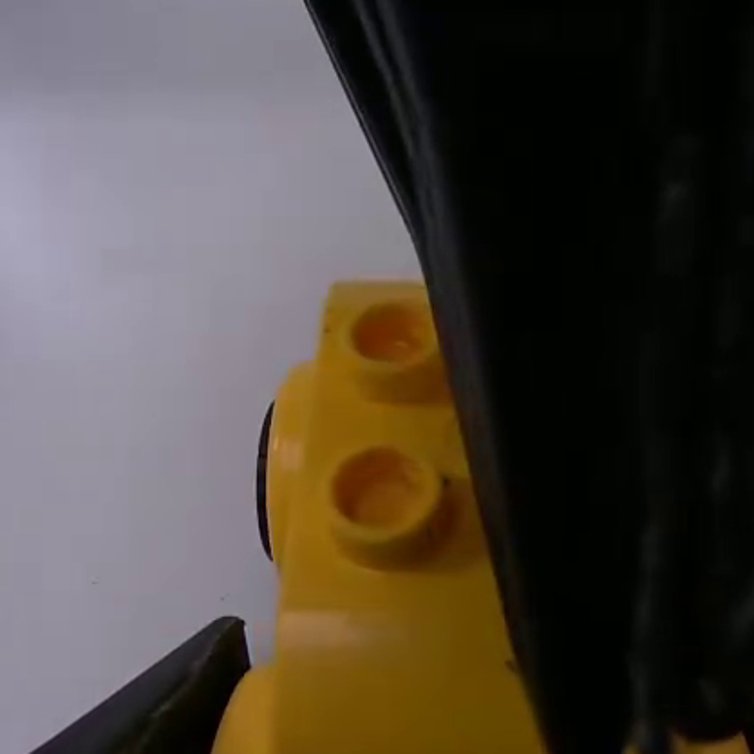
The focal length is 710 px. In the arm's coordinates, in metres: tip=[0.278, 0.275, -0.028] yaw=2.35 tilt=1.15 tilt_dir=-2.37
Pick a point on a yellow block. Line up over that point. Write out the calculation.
Yellow block: pixel (389, 713)
Going straight down, the gripper lands at: (482, 657)
Error right in the picture ≈ -0.008 m
Error up in the picture ≈ -0.016 m
Picture right, in the arm's axes = (cos(yaw), sin(yaw)) = (cos(2.35), sin(2.35)) = (-0.703, 0.711)
Picture up, in the arm's axes = (-sin(yaw), cos(yaw)) = (-0.711, -0.703)
Move = error right · picture right + error up · picture up = -0.008 · (-0.703, 0.711) + (-0.016) · (-0.711, -0.703) = (0.017, 0.006) m
New position = tip + move = (0.278, 0.275) + (0.017, 0.006) = (0.295, 0.281) m
Length of the move = √(0.017² + 0.006²) = 0.018 m
Lined up before moving (within 0.02 m)? 0.018 < 0.02, so yes
